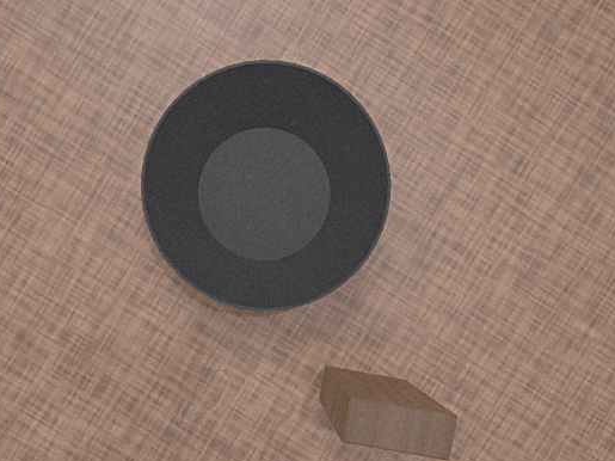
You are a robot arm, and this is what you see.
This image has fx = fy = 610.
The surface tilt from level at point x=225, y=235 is 0 degrees.
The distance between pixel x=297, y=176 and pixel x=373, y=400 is 12.4 cm.
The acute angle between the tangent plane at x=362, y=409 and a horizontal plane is 0 degrees.
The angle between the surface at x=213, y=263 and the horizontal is 50 degrees.
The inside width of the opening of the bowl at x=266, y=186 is 11.2 cm.
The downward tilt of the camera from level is 83 degrees.
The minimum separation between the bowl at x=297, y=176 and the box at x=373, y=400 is 3.7 cm.
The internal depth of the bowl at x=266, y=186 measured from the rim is 3.0 cm.
